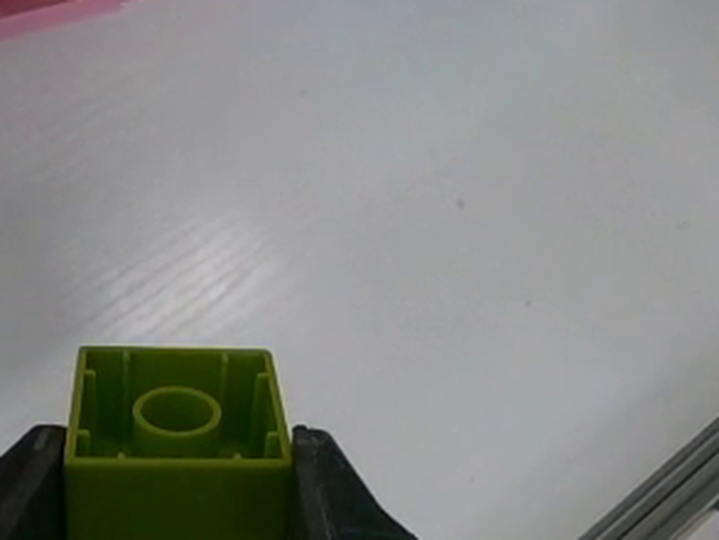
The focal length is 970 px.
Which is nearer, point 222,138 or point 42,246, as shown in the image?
point 42,246

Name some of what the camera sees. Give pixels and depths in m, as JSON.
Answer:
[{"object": "yellow-green plastic brick", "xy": [177, 416], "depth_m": 0.145}, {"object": "white table", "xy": [519, 239], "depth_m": 0.410}]

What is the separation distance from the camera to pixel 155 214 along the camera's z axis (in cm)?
30.3

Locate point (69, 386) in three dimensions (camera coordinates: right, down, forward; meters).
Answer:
(-0.092, 0.037, 0.296)

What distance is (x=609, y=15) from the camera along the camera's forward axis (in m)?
0.415

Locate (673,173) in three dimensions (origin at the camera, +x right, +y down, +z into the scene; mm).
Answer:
(138, -42, 463)

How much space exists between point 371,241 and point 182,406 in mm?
220

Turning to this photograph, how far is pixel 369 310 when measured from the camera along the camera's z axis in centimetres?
36.8

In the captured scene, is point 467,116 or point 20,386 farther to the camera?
point 467,116

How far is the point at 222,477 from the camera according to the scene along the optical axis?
0.425 feet

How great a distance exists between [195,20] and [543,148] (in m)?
0.166

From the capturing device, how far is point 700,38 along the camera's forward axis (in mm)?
453

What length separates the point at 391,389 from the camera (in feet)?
1.258

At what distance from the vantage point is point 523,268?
16.35 inches

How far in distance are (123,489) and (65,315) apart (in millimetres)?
173

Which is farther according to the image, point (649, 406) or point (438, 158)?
point (649, 406)

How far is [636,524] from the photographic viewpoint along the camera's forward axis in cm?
50.9

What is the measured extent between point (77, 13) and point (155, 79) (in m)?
0.094
